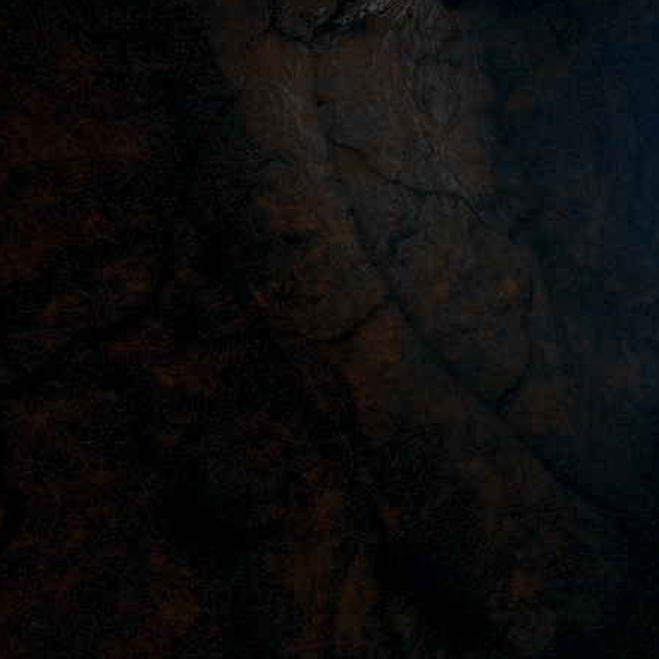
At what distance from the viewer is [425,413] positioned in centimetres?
381

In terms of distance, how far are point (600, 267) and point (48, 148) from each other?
5.97 m

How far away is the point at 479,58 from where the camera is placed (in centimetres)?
547

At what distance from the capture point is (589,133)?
7.38m

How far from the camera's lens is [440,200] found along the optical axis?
477cm

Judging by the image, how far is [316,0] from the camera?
3.26 metres

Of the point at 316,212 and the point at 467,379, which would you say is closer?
the point at 316,212

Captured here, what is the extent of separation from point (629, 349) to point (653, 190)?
555 centimetres

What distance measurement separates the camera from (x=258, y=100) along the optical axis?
3.55 m

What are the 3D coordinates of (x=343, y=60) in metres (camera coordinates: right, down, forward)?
(0.13, -2.42, 4.05)

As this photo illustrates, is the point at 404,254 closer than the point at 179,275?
No

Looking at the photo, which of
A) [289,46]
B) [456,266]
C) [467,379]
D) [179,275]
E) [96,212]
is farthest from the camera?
[456,266]

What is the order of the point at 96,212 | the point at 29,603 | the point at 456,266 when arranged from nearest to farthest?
the point at 29,603
the point at 96,212
the point at 456,266

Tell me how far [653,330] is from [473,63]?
12.8 ft

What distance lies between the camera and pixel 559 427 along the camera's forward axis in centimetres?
403

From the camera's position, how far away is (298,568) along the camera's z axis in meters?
3.11

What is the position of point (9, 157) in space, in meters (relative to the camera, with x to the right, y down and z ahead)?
(-1.71, -0.94, 2.63)

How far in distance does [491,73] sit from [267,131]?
379 centimetres

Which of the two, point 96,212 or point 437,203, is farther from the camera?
point 437,203

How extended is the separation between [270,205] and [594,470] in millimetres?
3338

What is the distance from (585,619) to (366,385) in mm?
1979

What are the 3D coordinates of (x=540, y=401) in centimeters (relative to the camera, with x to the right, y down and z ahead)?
(188, 62, 417)

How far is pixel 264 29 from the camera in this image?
132 inches
